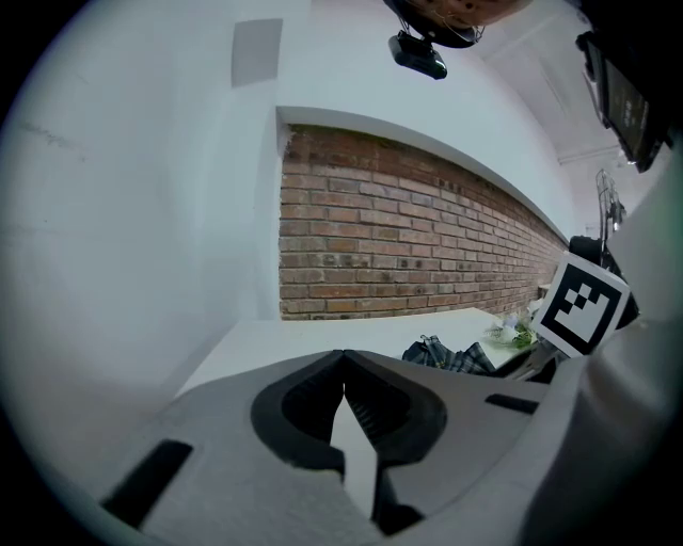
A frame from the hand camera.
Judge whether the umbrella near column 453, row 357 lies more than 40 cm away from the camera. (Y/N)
N

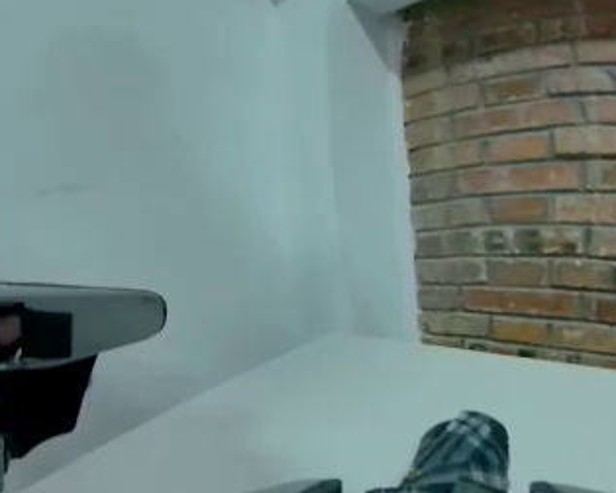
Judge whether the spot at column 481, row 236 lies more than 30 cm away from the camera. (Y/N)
Y

